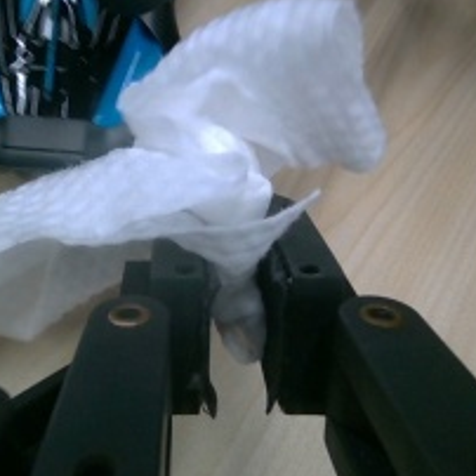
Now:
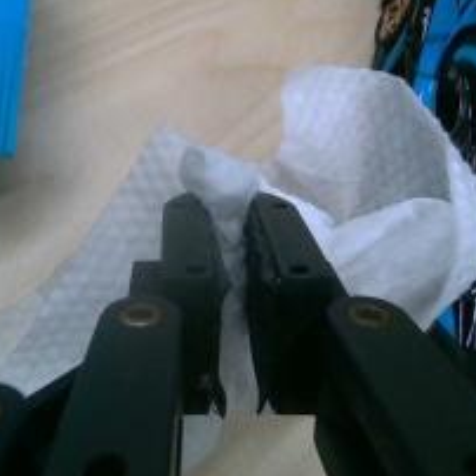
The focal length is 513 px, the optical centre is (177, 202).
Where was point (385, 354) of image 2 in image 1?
on the gripper
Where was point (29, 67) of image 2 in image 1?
out of view
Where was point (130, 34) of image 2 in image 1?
out of view
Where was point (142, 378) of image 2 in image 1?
on the gripper
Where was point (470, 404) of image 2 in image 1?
on the gripper
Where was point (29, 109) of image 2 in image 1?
out of view
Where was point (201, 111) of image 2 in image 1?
out of view
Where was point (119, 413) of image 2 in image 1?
on the gripper
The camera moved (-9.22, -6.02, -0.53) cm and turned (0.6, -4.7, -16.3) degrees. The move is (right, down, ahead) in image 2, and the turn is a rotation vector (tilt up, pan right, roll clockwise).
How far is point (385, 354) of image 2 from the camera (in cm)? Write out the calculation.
In image 1: it moves with the camera, so can't triangulate
Depth ~ 5.8 cm
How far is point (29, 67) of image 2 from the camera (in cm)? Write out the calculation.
In image 1: out of view, so can't triangulate
Depth ~ 14.7 cm
